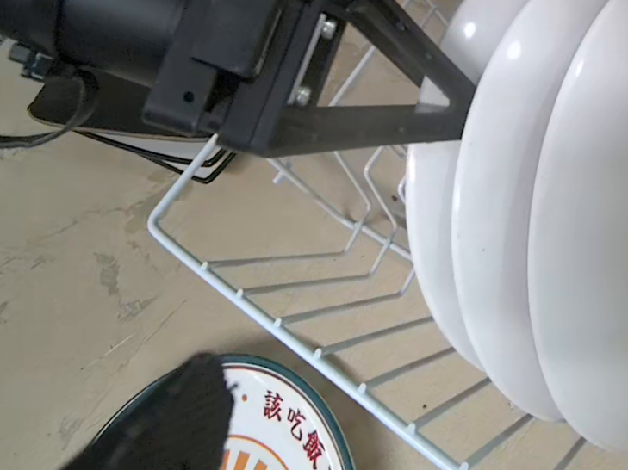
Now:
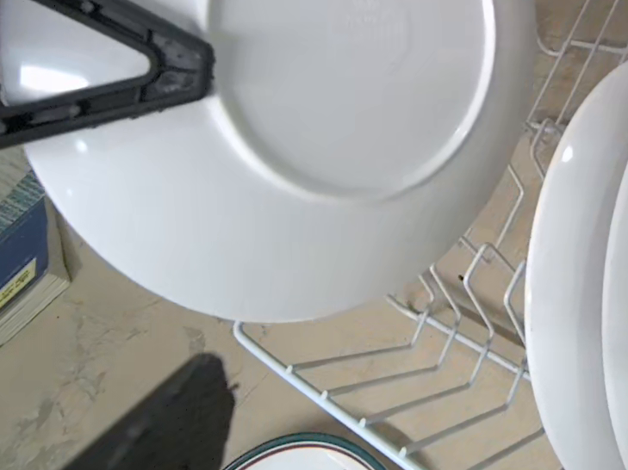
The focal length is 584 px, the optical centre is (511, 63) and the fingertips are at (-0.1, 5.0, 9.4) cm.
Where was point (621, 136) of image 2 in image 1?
[570, 34]
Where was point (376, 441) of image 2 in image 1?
[292, 348]
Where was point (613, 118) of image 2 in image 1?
[564, 14]
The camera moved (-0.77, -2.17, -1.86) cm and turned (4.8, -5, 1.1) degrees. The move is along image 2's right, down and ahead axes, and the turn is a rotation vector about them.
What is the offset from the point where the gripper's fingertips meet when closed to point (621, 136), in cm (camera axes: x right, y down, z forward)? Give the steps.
Match in image 1: (570, 34)
Lens distortion: small, but non-square pixels can throw off triangulation
Estimated depth ≈ 24.5 cm
Right of the camera ≈ 4.6 cm
Down from the camera ≈ 2.9 cm
Offset = (right, down, depth) - fingertips = (4.6, 2.9, 24.5) - (-0.1, 5.0, 9.4) = (4.7, -2.1, 15.1) cm
If I closed now, would that point be between the fingertips? no
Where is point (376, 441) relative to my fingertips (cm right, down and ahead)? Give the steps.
Match in image 1: (292, 348)
Lens distortion: small, but non-square pixels can throw off triangulation
Estimated depth ≈ 26.9 cm
Right of the camera ≈ -6.3 cm
Down from the camera ≈ 16.4 cm
Offset = (right, down, depth) - fingertips = (-6.3, 16.4, 26.9) - (-0.1, 5.0, 9.4) = (-6.2, 11.4, 17.5) cm
If I closed now, would that point be between the fingertips? no
